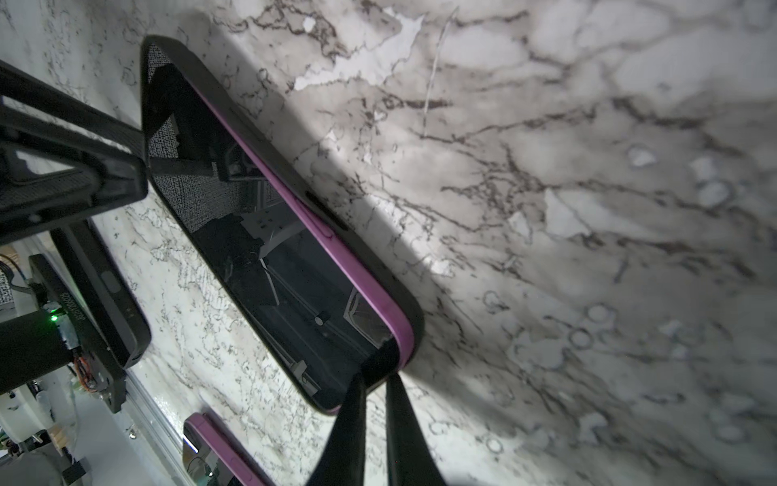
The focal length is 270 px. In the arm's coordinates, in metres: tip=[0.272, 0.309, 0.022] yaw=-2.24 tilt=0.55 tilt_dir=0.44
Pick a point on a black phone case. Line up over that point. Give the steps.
Black phone case: pixel (373, 268)
Where the gripper would land: (390, 366)
Offset right in the picture ≈ -0.002 m
Offset up in the picture ≈ 0.040 m
Picture right, in the arm's axes = (cos(yaw), sin(yaw)) = (cos(-2.24), sin(-2.24)) = (-0.620, -0.784)
Picture up, in the arm's axes = (-sin(yaw), cos(yaw)) = (0.784, -0.620)
Move = offset right · picture right + offset up · picture up = -0.002 · (-0.620, -0.784) + 0.040 · (0.784, -0.620) = (0.033, -0.023) m
New position = tip + move = (0.272, 0.309) + (0.033, -0.023) = (0.305, 0.286) m
Length of the move = √(0.033² + (-0.023)²) = 0.040 m
Lined up before moving (within 0.02 m)? 0.040 ≥ 0.02, so no
